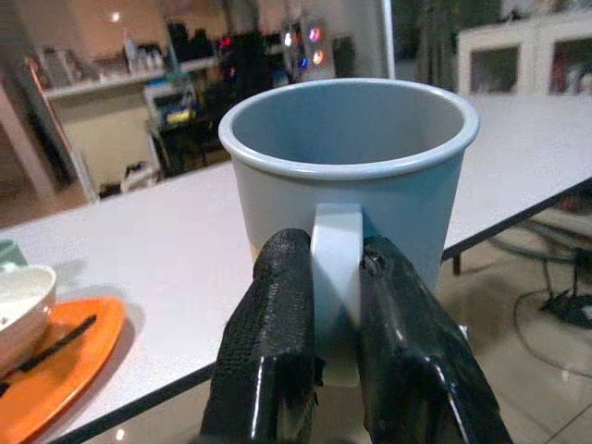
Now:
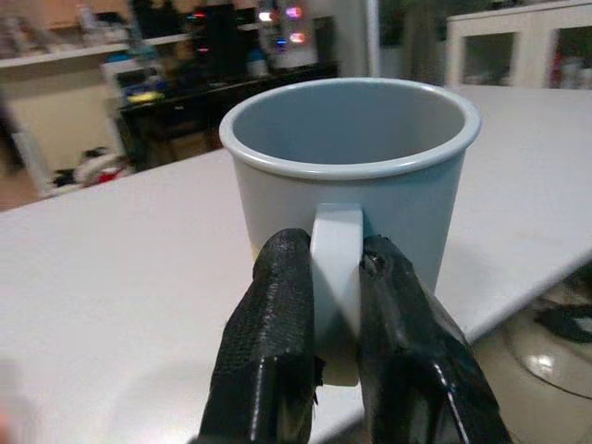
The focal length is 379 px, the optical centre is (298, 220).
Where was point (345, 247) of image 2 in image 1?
moved
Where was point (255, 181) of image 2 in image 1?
on the gripper
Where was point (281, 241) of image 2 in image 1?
on the gripper
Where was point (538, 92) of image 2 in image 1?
[532, 97]
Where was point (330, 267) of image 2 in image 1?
moved
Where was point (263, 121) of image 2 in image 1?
moved
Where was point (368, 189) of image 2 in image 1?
moved
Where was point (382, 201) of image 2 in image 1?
moved
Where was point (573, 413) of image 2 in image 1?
[577, 388]
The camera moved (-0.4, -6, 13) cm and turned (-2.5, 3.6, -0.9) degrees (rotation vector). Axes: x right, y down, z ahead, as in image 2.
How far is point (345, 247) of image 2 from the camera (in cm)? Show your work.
Match in image 1: it moved, so can't triangulate
Estimated depth ≈ 8.3 cm
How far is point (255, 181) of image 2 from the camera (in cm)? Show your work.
Match in image 1: it moves with the camera, so can't triangulate
Estimated depth ≈ 10.6 cm
